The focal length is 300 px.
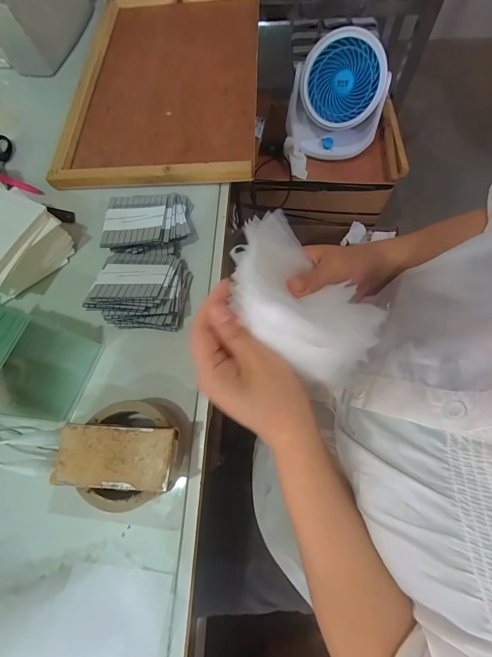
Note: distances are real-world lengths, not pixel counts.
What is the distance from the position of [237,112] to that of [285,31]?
3.067 feet

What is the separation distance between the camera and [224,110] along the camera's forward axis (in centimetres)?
46.7

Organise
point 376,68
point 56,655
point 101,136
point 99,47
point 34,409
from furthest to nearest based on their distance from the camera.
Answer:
point 376,68 → point 99,47 → point 101,136 → point 34,409 → point 56,655

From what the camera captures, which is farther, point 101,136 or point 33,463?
point 101,136

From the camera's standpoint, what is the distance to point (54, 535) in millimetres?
315

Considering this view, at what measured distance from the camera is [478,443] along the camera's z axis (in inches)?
6.83

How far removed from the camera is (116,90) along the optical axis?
1.592ft

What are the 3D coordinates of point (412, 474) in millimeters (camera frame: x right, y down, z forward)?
(103, 89, 195)

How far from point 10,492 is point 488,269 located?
48.0cm

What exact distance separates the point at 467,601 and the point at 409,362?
5.09 inches

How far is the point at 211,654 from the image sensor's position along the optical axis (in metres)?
0.755

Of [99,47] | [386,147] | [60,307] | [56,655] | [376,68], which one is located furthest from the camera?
[386,147]

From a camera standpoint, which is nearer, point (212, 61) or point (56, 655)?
point (56, 655)

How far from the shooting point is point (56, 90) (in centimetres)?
61.0

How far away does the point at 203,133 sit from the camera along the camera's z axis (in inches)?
17.97

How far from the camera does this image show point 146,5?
1.866ft

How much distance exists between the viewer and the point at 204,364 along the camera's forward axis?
0.223 m

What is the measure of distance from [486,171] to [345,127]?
1.352m

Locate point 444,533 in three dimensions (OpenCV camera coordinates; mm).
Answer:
(110, 112, 177)

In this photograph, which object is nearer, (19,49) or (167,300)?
(167,300)

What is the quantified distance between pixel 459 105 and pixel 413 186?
0.405m

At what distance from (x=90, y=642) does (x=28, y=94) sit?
34.05 inches

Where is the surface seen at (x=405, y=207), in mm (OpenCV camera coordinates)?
(879, -670, 1606)
